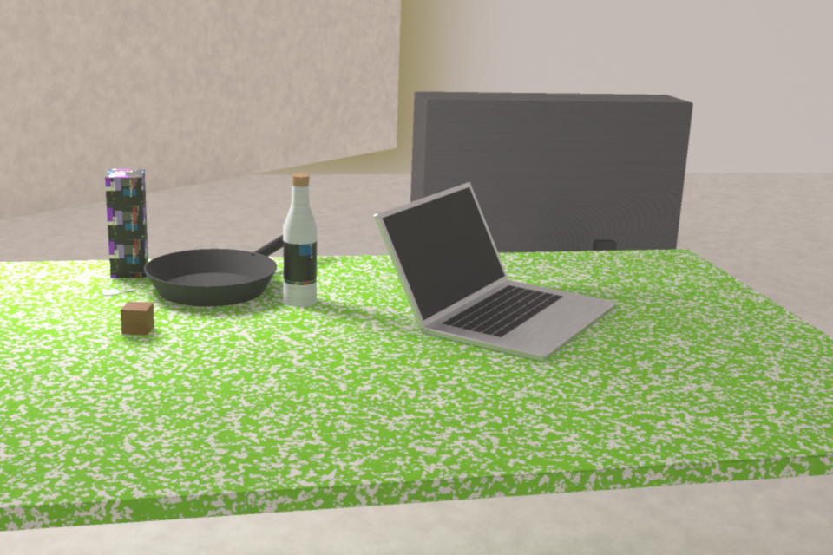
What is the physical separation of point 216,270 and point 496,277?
1.772 ft

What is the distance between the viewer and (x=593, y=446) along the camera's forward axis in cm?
134.1

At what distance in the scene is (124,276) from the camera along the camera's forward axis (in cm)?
194.5

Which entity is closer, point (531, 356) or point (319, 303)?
point (531, 356)

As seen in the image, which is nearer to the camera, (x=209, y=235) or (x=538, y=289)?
(x=538, y=289)

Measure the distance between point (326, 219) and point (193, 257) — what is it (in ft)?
11.28

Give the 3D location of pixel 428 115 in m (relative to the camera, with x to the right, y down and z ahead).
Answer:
(0.036, -0.494, 3.138)

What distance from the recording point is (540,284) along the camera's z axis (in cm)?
200.4

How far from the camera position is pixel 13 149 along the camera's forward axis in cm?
513.7

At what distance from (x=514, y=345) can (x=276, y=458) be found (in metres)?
0.51

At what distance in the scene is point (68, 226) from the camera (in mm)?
5083

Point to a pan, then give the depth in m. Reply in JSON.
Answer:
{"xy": [213, 273], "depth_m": 1.982}

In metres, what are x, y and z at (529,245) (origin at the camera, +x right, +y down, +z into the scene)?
(0.367, -0.103, 3.333)

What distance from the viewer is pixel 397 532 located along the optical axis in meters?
2.49

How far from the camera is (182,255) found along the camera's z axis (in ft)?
6.47

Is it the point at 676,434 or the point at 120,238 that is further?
the point at 120,238

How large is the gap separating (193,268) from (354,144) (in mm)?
5248

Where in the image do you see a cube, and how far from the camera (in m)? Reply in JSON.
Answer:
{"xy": [137, 318], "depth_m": 1.656}

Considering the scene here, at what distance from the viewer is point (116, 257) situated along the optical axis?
193.2 centimetres
